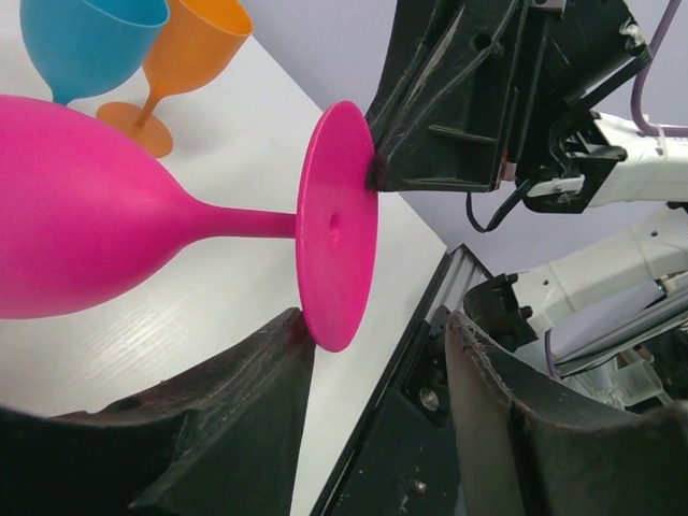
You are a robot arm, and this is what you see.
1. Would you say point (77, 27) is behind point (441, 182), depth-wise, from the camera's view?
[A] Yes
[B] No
[A]
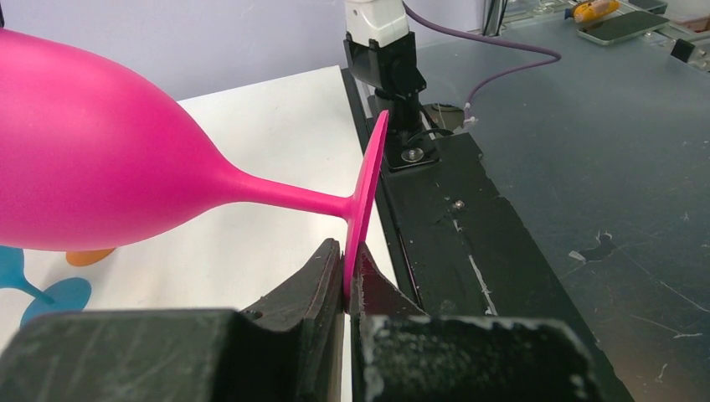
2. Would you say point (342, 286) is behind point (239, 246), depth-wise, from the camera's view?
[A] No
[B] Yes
[A]
